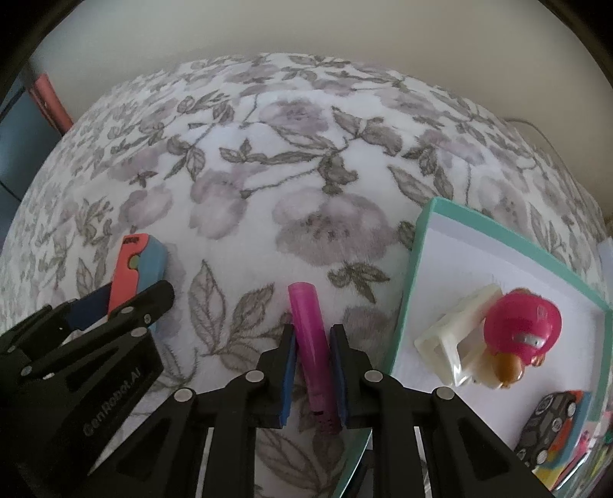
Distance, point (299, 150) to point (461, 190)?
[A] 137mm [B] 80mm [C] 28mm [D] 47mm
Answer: [A]
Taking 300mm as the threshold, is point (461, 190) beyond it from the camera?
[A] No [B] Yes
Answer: [A]
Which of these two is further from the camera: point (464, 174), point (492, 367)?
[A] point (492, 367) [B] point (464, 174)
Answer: [B]
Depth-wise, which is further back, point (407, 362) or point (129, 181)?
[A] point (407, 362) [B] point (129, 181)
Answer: [B]
